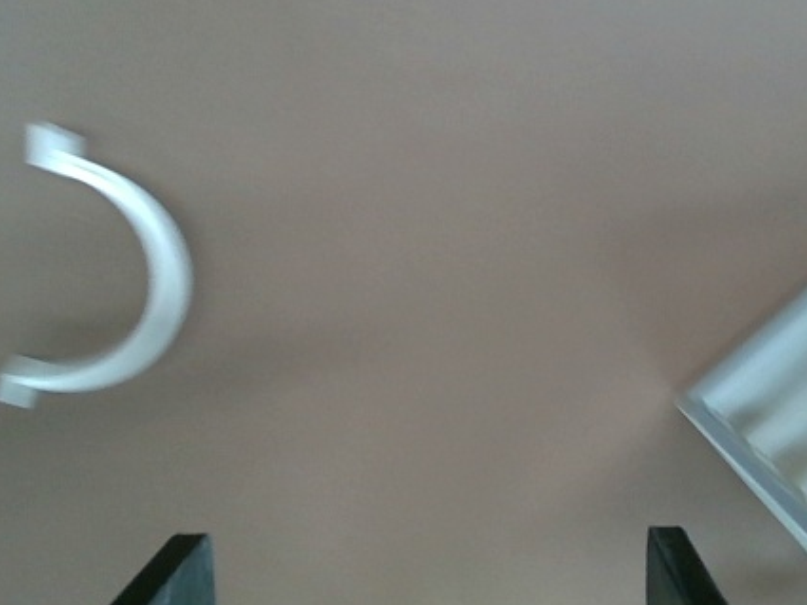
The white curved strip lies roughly 0.431 m from the fingertips.
